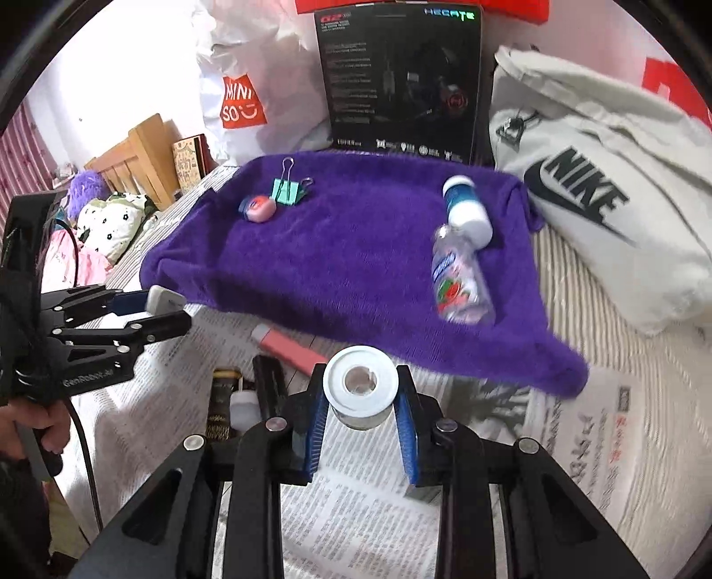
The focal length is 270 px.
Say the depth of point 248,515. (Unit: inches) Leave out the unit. 1.6
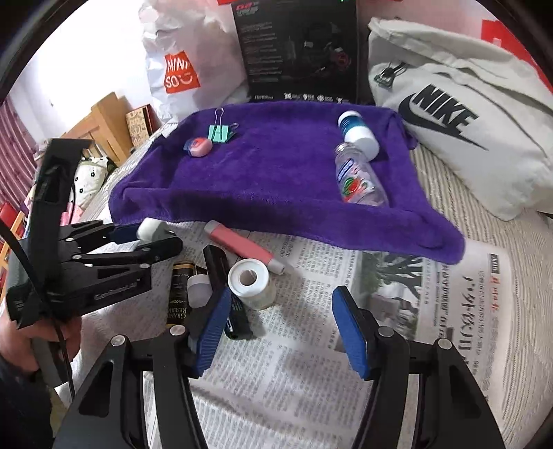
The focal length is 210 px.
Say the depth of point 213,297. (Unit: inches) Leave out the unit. 3.9
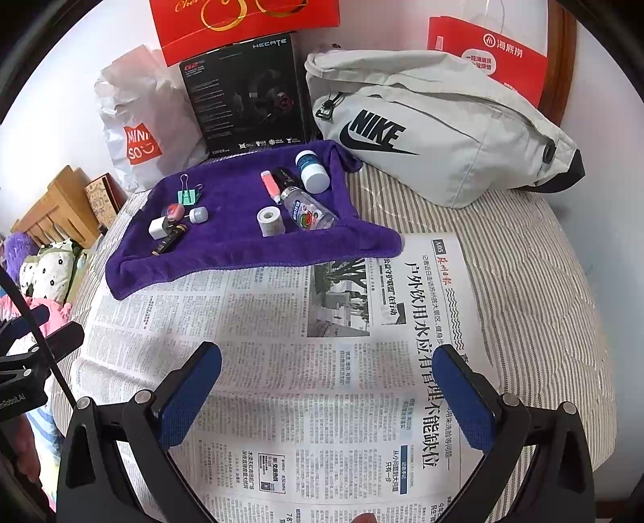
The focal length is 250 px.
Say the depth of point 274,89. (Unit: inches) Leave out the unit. 13.0
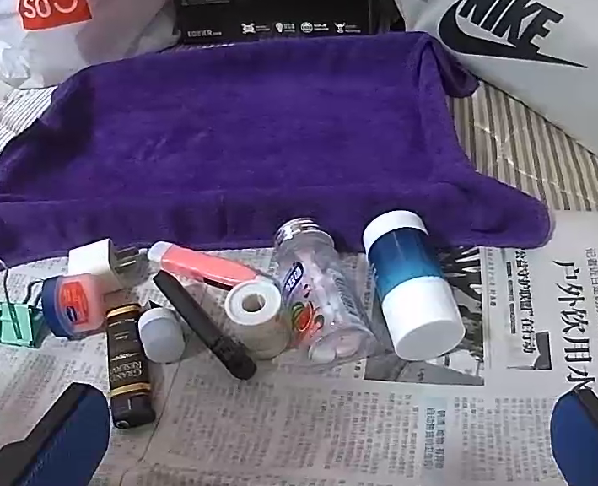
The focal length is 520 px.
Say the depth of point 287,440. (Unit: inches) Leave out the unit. 9.1
